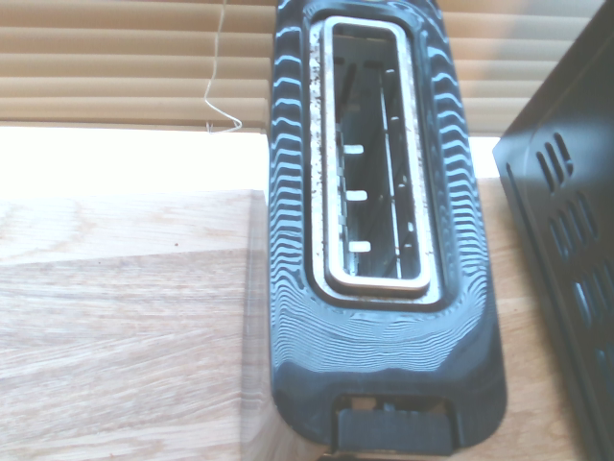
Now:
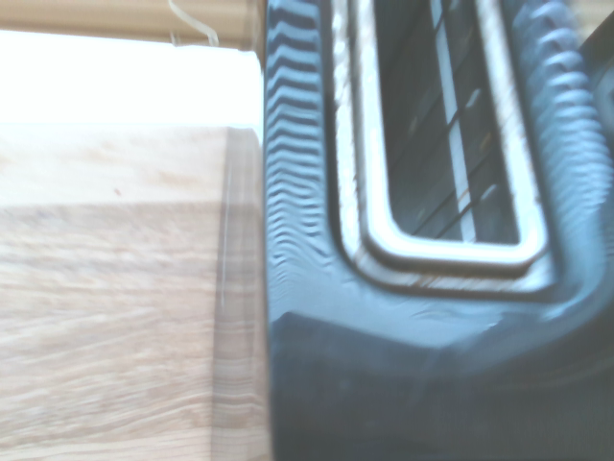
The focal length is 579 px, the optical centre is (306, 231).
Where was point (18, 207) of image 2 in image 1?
[106, 259]
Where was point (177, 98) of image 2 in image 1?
[215, 172]
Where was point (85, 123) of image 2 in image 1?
[150, 195]
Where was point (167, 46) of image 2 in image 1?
[204, 134]
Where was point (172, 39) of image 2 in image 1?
[207, 128]
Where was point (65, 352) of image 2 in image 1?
[147, 362]
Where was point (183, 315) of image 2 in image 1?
[229, 333]
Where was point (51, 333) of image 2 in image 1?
[136, 349]
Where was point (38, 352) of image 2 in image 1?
[128, 363]
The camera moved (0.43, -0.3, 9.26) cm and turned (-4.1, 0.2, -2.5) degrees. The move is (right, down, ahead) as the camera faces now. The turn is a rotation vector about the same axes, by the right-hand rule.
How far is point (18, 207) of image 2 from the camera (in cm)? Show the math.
In image 1: (106, 259)
Lens distortion: small
With the camera's turn undone = (106, 259) rotated by (4.1, -0.2, 2.5) degrees = (104, 209)
Disparity in x = 104 − 18 = 86 px
Pixels from centre = 104 − 306 = -202 px
Depth = (focal length × move right − pixels from centre × move ahead) / disparity = (579 × 0.43 − (-202) × 9.26) / 86 = (248.97 − (-1870.52)) / 86 = 2119.49 / 86 = 24.6 cm
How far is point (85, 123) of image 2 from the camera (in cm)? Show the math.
In image 1: (150, 195)
Lens distortion: small
With the camera's turn undone = (150, 195) rotated by (4.1, -0.2, 2.5) degrees = (149, 146)
Disparity in x = 149 − 85 = 64 px
Pixels from centre = 149 − 306 = -157 px
Depth = (focal length × move right − pixels from centre × move ahead) / disparity = (579 × 0.43 − (-157) × 9.26) / 64 = (248.97 − (-1453.82)) / 64 = 1702.79 / 64 = 26.6 cm
